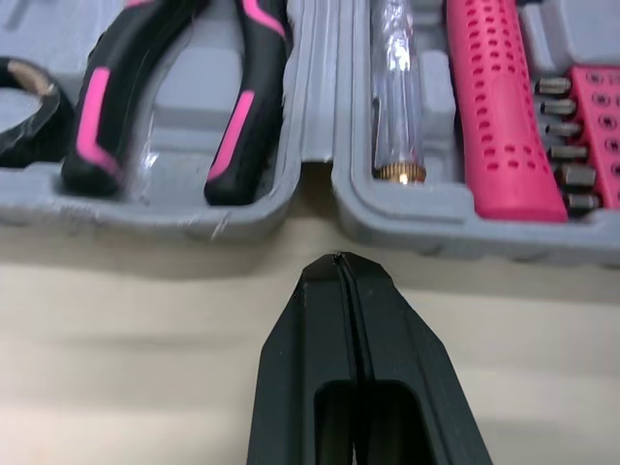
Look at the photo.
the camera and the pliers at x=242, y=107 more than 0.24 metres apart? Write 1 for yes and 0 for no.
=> 0
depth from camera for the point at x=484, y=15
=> about 0.115 metres
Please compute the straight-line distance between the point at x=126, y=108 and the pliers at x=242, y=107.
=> about 0.033 metres
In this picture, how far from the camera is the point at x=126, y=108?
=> about 0.103 metres
